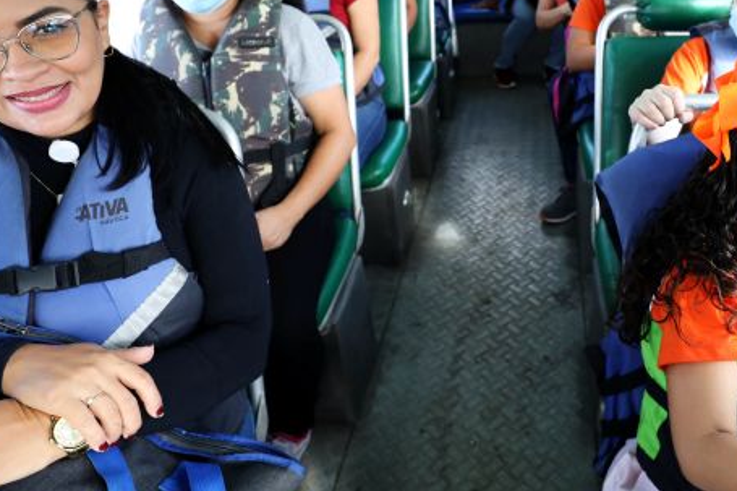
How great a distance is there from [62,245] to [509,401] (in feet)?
5.18

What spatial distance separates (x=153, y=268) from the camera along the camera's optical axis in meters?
1.19

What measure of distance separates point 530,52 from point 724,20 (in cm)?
337

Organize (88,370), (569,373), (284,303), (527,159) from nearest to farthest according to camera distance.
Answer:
(88,370) < (284,303) < (569,373) < (527,159)

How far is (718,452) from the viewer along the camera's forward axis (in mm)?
1017

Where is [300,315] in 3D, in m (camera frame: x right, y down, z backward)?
(-0.18, 0.19, -1.94)

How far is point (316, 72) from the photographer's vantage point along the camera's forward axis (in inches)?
79.1

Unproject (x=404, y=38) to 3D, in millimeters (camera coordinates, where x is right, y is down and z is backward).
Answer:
(175, -990, -3122)

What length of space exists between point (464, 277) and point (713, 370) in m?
1.92

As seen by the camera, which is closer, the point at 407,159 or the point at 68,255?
the point at 68,255

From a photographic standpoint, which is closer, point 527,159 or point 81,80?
point 81,80

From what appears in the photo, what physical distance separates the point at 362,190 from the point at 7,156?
1.70 meters

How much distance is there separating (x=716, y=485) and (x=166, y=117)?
1120 millimetres

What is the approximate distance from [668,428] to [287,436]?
49.2 inches

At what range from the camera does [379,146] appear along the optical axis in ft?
9.67

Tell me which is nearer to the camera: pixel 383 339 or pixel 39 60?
pixel 39 60

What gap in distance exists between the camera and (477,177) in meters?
3.83

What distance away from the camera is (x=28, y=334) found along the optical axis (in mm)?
1139

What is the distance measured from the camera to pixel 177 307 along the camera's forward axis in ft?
4.08

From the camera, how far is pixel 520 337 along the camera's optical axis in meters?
2.56

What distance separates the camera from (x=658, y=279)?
3.75 feet

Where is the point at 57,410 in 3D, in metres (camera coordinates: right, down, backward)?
(-0.43, 0.23, -1.02)

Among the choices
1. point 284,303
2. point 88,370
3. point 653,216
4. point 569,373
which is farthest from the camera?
point 569,373
